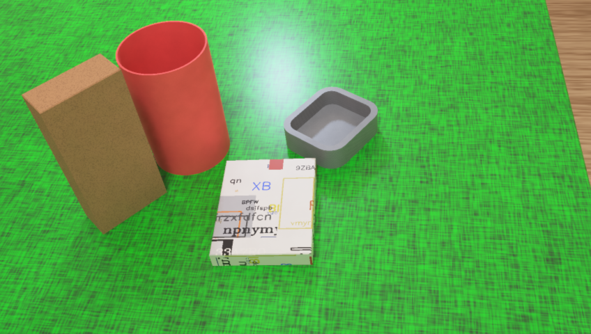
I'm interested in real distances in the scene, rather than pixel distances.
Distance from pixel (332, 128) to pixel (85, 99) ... 252 mm
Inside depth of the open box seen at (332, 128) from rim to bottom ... 18 mm
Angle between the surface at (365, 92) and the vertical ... 90 degrees
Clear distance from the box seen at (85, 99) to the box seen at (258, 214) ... 59 mm
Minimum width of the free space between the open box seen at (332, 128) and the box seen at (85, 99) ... 129 mm
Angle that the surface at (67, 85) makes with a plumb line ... 90 degrees
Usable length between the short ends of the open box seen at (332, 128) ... 70 mm
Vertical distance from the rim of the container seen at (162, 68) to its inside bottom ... 124 mm
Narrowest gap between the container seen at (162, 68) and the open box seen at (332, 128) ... 59 mm
